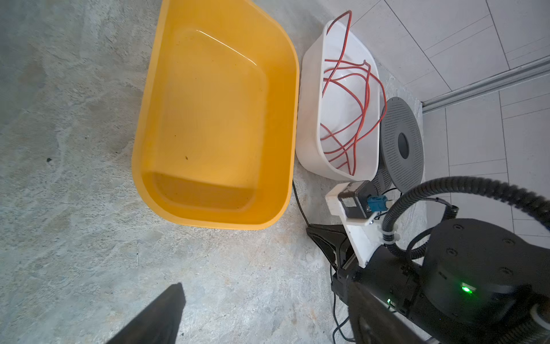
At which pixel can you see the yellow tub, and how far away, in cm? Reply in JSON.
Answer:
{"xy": [208, 104], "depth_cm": 24.9}

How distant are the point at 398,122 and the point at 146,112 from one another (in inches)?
18.21

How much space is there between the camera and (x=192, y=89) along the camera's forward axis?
23.9 centimetres

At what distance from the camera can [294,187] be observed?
32.2 cm

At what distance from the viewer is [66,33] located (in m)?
0.183

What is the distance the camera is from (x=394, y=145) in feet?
1.290

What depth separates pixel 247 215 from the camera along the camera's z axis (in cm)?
24.0

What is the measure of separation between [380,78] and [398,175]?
0.947 ft

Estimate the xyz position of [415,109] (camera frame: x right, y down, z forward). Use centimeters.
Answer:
(50.5, -23.2, 64.7)

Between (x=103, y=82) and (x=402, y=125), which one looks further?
(x=402, y=125)

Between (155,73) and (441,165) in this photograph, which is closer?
(155,73)

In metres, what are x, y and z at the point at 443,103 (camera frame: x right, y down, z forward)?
(0.621, -0.260, 0.672)

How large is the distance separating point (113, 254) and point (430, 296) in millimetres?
293

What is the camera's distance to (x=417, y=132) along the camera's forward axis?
0.463 metres

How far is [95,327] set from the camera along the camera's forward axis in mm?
178

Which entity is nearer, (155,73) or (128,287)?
(155,73)

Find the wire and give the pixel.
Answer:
[368,89]

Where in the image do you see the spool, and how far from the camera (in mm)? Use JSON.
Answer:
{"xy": [399, 173], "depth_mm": 393}

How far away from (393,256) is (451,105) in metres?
0.744

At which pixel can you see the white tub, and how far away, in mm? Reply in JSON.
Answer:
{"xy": [309, 134], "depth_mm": 286}

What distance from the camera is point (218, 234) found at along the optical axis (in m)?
0.247
